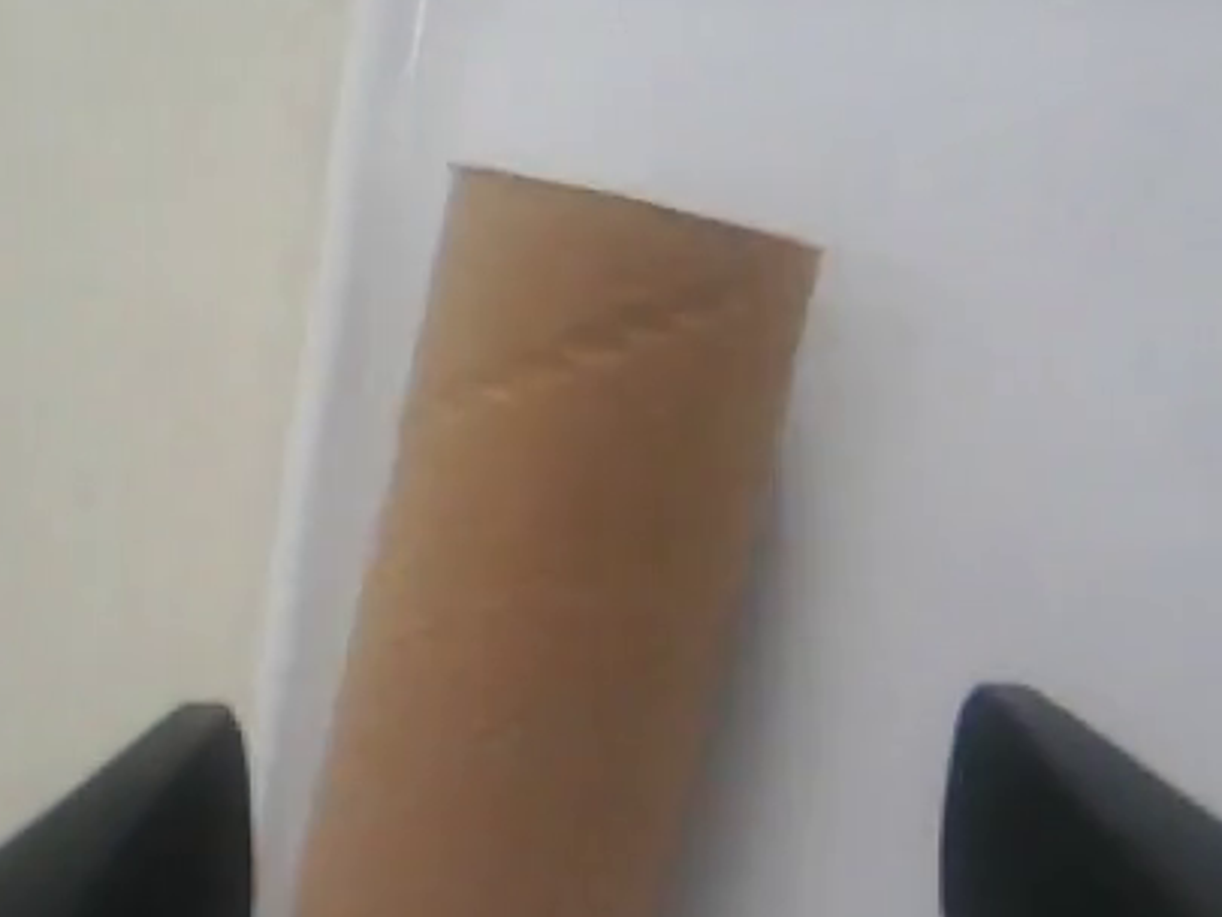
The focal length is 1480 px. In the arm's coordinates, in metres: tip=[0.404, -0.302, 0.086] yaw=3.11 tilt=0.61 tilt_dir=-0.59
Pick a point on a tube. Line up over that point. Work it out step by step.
Tube: pixel (541, 719)
Spot straight below the gripper: (976, 671)
Offset right in the image ~ -0.029 m
Offset up in the image ~ 0.002 m
Image right, in the arm's axes = (cos(yaw), sin(yaw)) = (cos(3.11), sin(3.11)) = (-1.000, 0.032)
Image up, in the arm's axes = (-sin(yaw), cos(yaw)) = (-0.032, -1.000)
Move = offset right * image right + offset up * image up = -0.029 * (-1.000, 0.032) + 0.002 * (-0.032, -1.000) = (0.029, -0.003) m
New position = tip + move = (0.404, -0.302) + (0.029, -0.003) = (0.433, -0.305) m
Distance to move = sqrt(0.029**2 + (-0.003)**2) = 0.029 m
Lined up before moving (within 0.02 m)? 0.029 >= 0.02, so no
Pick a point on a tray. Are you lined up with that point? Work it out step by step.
Tray: pixel (1090, 272)
Spot straight below the gripper: (976, 671)
Offset right in the image ~ 0.013 m
Offset up in the image ~ 0.054 m
Image right, in the arm's axes = (cos(yaw), sin(yaw)) = (cos(3.11), sin(3.11)) = (-1.000, 0.032)
Image up, in the arm's axes = (-sin(yaw), cos(yaw)) = (-0.032, -1.000)
Move = offset right * image right + offset up * image up = 0.013 * (-1.000, 0.032) + 0.054 * (-0.032, -1.000) = (-0.015, -0.054) m
New position = tip + move = (0.404, -0.302) + (-0.015, -0.054) = (0.389, -0.356) m
Distance to move = sqrt((-0.015)**2 + (-0.054)**2) = 0.056 m
Lined up (within 0.02 m)? 0.056 >= 0.02, so no
